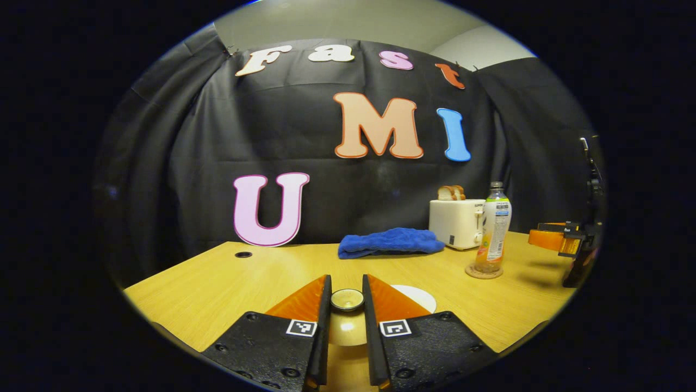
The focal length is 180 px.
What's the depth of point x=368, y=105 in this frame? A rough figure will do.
62cm
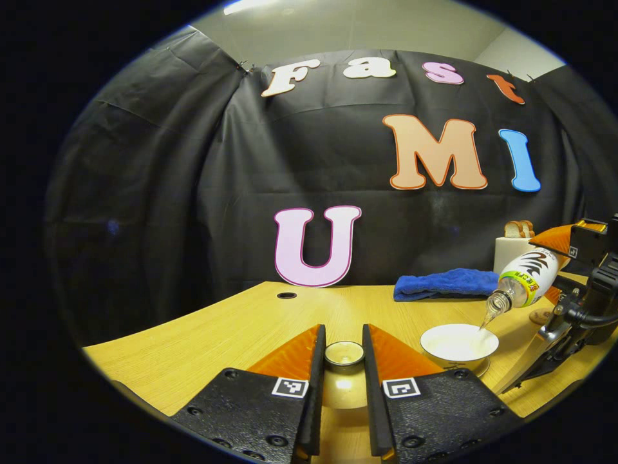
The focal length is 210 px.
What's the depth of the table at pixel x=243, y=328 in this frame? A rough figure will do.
31cm
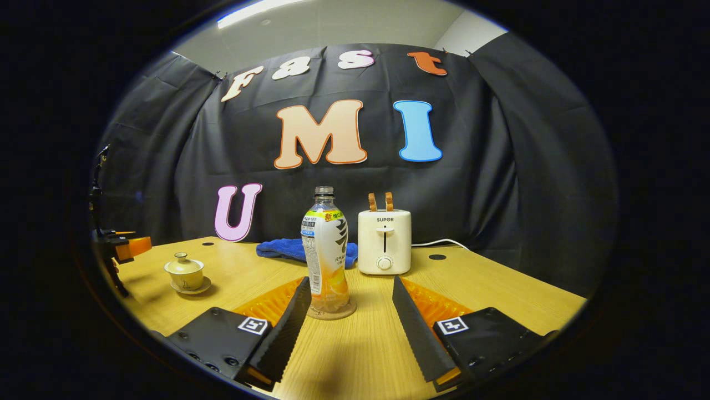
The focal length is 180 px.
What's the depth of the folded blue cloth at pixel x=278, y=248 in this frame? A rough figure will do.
49cm
